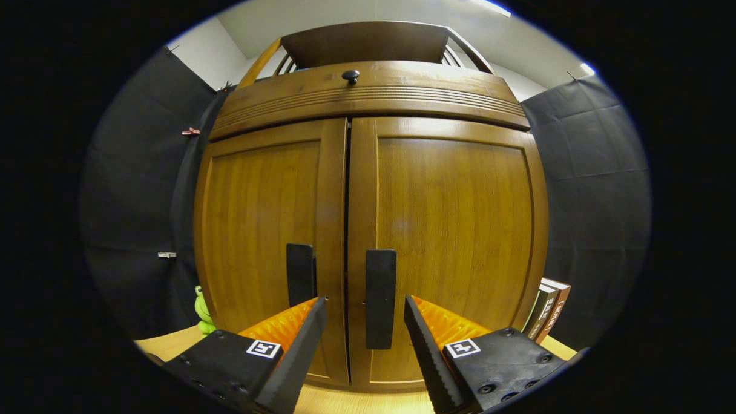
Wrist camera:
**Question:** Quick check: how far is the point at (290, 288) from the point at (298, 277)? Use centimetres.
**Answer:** 2.0 centimetres.

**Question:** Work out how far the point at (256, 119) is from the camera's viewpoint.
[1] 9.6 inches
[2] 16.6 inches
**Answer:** 1

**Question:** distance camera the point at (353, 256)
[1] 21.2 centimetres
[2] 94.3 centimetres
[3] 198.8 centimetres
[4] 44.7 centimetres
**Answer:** 1

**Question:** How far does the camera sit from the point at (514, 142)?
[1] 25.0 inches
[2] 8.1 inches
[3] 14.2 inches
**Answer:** 2

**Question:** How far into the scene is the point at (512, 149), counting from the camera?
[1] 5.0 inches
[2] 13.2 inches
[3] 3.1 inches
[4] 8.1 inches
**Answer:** 4

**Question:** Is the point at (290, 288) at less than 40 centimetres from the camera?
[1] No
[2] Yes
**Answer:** 2

